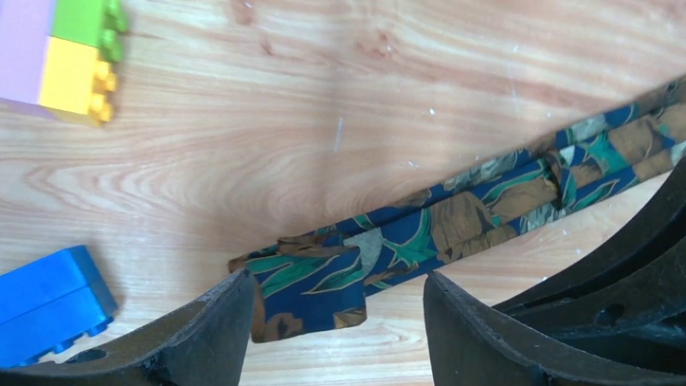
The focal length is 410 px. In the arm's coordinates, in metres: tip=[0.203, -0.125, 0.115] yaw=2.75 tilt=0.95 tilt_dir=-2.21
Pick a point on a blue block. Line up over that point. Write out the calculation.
Blue block: pixel (19, 304)
Spot straight below the gripper: (301, 268)
Gap right in the picture ≈ -0.124 m
Gap up in the picture ≈ -0.017 m
Picture right, in the arm's axes = (cos(yaw), sin(yaw)) = (cos(2.75), sin(2.75)) = (-0.924, 0.382)
Picture up, in the arm's axes = (-sin(yaw), cos(yaw)) = (-0.382, -0.924)
Move = gap right · picture right + gap up · picture up = -0.124 · (-0.924, 0.382) + (-0.017) · (-0.382, -0.924) = (0.121, -0.032) m
Goal = tip + move = (0.203, -0.125) + (0.121, -0.032) = (0.324, -0.157) m
Distance to move = √(0.121² + (-0.032)²) = 0.125 m
Lined up before the move (within 0.02 m)? 0.125 ≥ 0.02, so no
